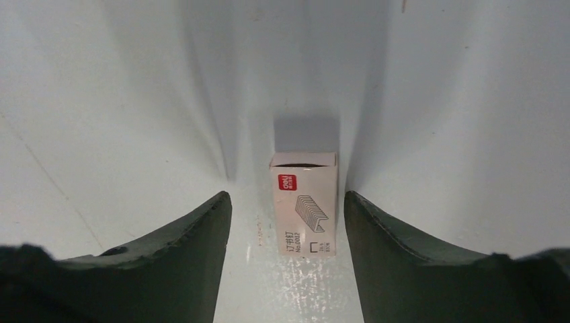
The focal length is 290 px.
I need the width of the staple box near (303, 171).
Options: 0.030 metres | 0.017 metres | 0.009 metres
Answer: 0.030 metres
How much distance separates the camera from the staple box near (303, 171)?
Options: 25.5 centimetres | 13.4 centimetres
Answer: 13.4 centimetres
